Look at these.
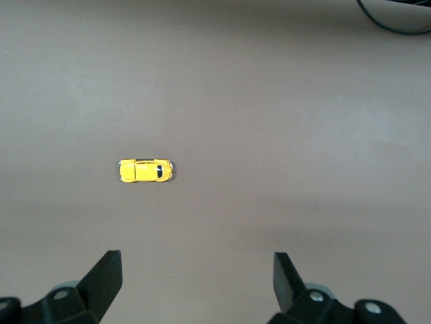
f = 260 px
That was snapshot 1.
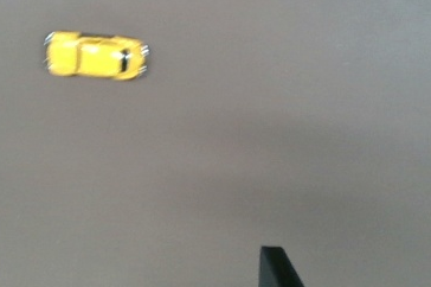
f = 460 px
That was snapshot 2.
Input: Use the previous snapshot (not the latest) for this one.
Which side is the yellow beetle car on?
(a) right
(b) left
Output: (b)
